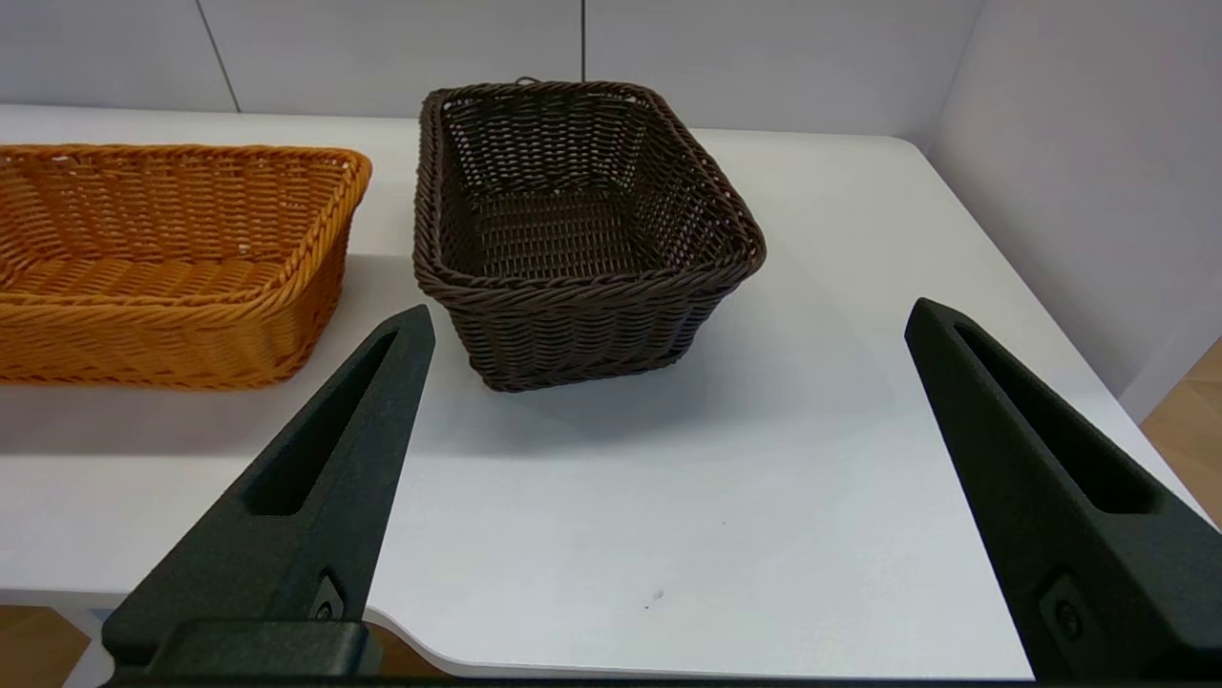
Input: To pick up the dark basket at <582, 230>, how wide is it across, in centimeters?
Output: roughly 19.8 cm
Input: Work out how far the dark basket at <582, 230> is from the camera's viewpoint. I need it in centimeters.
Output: Maybe 53.2 cm.
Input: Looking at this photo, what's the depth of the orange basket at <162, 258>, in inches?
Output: It's about 18.7 in away.
